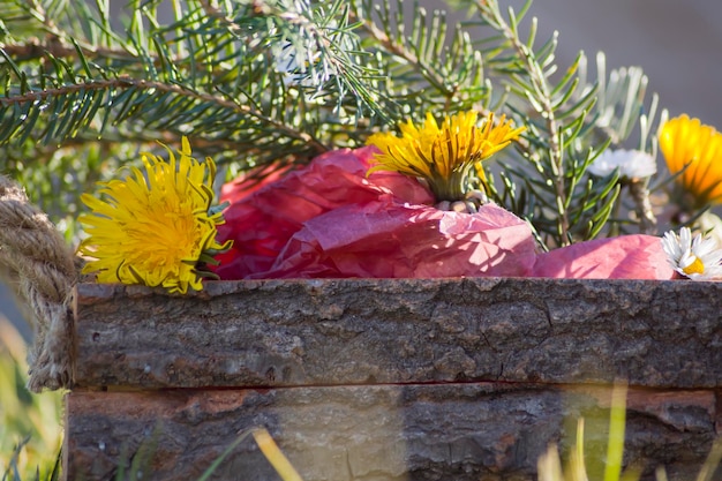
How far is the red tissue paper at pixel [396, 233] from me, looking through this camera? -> 28.4 cm
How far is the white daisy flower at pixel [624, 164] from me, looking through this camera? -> 35.4 cm
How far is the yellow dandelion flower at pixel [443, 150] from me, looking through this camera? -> 29.3 cm
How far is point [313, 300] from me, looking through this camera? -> 27.2 cm
